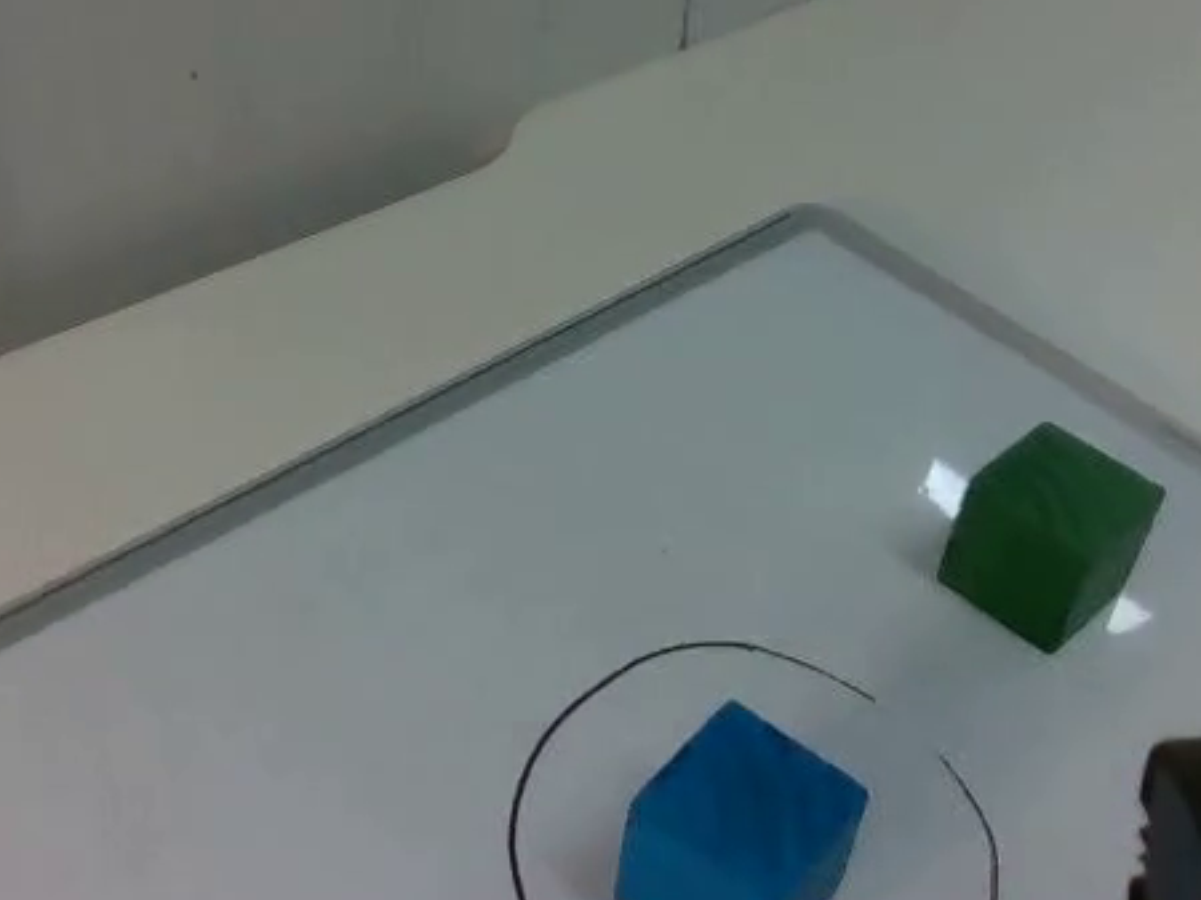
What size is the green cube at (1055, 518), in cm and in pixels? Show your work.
Actual size ≈ 6.8 cm
Opposite edges: (996, 619), (1096, 451)
Apparent size = √((1096 - 996)² + (619 - 451)²) = 196 px
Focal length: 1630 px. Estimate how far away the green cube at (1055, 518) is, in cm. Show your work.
Distance = focal length · actual size / apparent size = 1630 · 6.8 / 196 = 56.6 cm
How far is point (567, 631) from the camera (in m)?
0.560
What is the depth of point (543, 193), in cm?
76.8
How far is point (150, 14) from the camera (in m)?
0.649
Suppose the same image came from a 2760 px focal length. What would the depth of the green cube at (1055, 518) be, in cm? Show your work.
Distance = focal length · actual size / apparent size = 2760 · 6.8 / 196 = 95.8 cm
